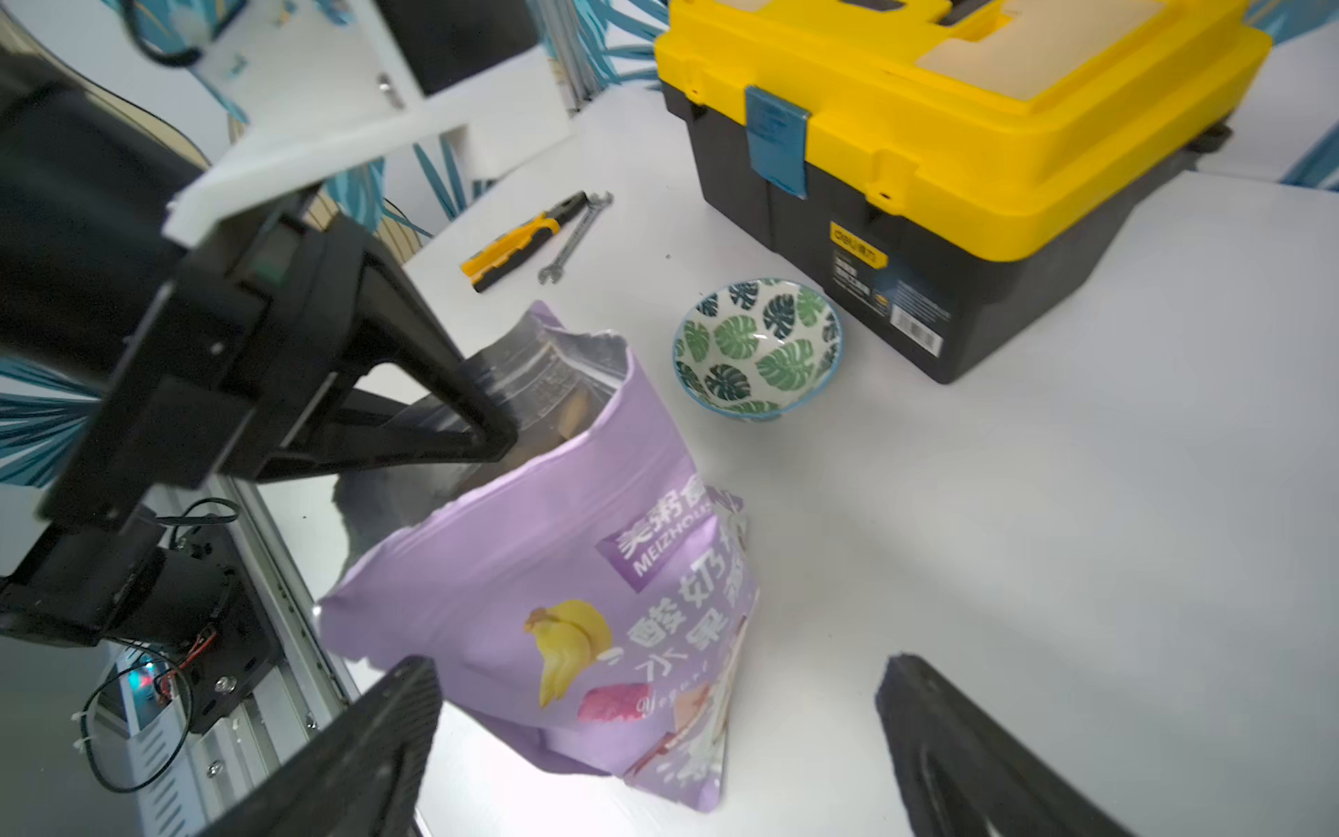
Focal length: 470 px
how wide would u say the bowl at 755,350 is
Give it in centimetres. 12.3
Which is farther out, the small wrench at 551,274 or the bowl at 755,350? small wrench
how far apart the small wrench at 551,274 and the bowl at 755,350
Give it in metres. 0.265
